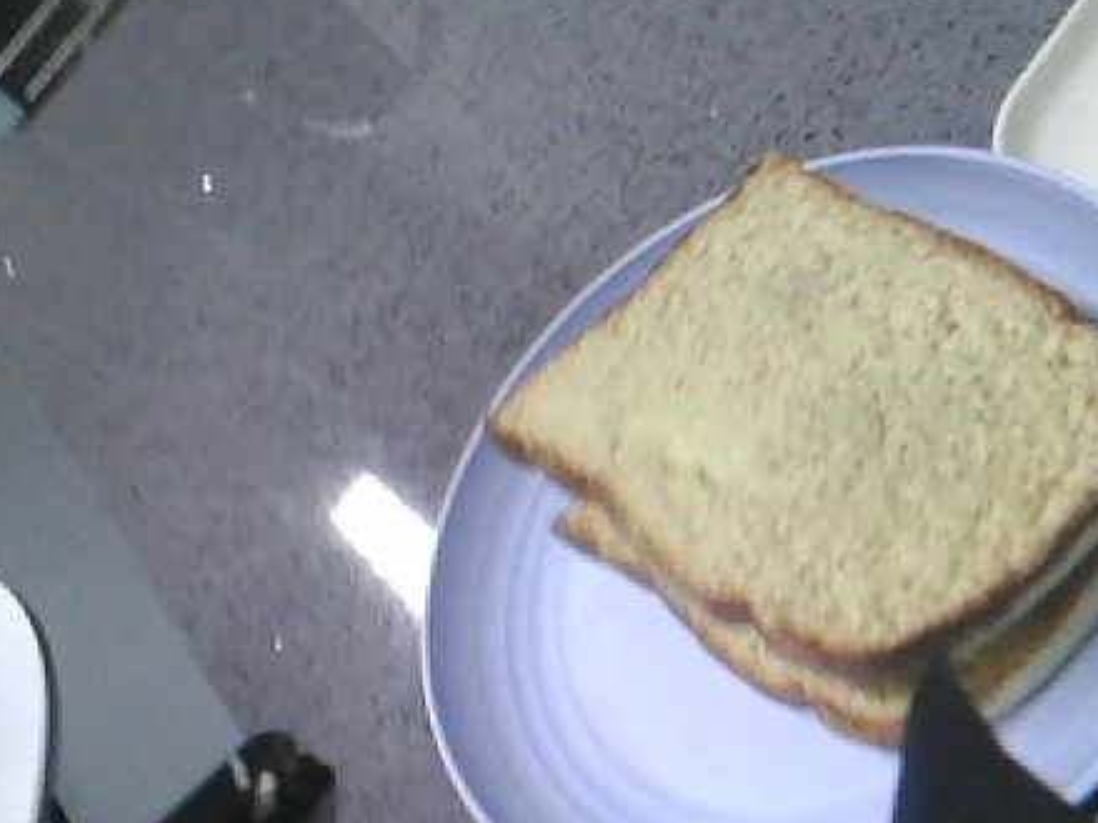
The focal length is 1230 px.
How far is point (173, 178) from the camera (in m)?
0.70
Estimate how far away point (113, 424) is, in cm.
60.7
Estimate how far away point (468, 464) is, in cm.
38.2
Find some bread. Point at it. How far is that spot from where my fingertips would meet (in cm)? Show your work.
Where the fingertips would meet: pixel (611, 814), depth ≈ 11.7 cm
Bread: pixel (841, 419), depth ≈ 27.2 cm
Ahead = object depth - fingertip depth = 27.2 - 11.7 = 15.5 cm
Right of the fingertips ≈ 5.5 cm
Down from the fingertips ≈ -4.5 cm
Total distance = √(ahead² + right² + down²) = √(15.5² + 5.5² + (-4.5)²) = 17.1 cm
